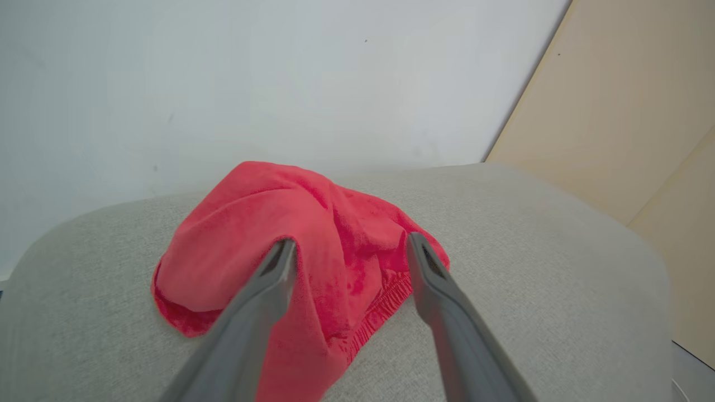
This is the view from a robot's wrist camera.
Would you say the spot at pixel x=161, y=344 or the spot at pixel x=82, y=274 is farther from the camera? That would be the spot at pixel x=82, y=274.
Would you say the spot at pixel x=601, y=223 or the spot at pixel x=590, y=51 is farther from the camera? That would be the spot at pixel x=590, y=51.
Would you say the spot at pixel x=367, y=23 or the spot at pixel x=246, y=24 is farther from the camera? That would be the spot at pixel x=367, y=23.
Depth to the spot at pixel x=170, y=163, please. The depth is 495 millimeters.
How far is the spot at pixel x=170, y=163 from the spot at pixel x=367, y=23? The distance is about 467 millimeters.
